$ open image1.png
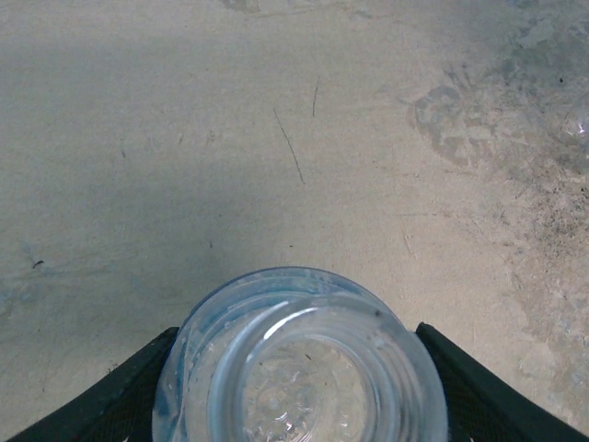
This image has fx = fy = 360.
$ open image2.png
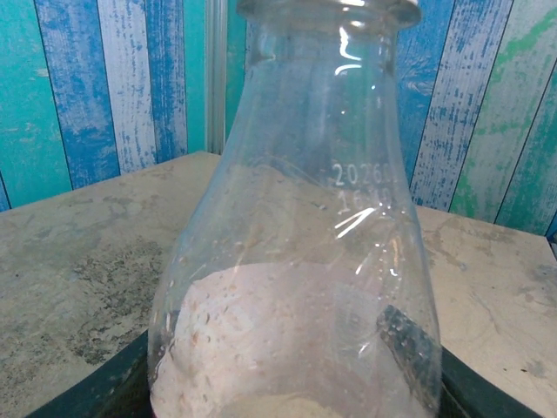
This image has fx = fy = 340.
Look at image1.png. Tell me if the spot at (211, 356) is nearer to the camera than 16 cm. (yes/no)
Yes.
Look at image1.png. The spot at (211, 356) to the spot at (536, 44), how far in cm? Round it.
Roughly 38 cm.
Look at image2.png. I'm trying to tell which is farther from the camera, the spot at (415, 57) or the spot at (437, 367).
It would be the spot at (415, 57).
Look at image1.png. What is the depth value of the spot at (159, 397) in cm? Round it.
Depth: 7 cm.
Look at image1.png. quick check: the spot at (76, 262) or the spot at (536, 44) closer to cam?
The spot at (76, 262) is closest.
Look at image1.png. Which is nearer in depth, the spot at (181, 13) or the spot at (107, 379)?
I'd say the spot at (107, 379).
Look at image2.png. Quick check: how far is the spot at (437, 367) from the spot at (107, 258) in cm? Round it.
They're about 40 cm apart.
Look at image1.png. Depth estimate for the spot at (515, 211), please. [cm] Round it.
I'd say 24 cm.
